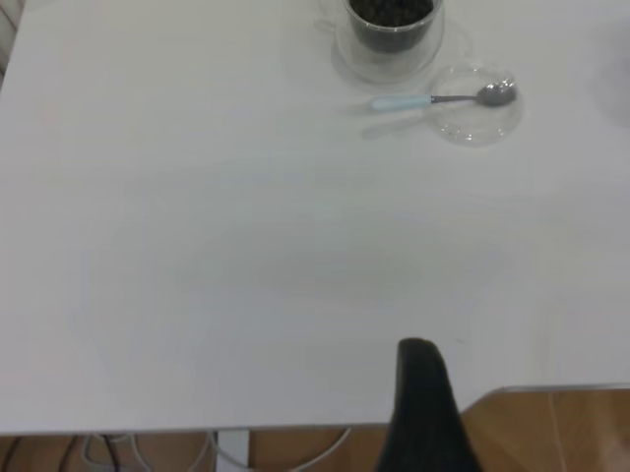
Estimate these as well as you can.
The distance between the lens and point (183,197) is 53.3 cm.
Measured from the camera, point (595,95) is 56.6 cm away.
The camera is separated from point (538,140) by 54.7 cm.
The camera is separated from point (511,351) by 46.6 cm.
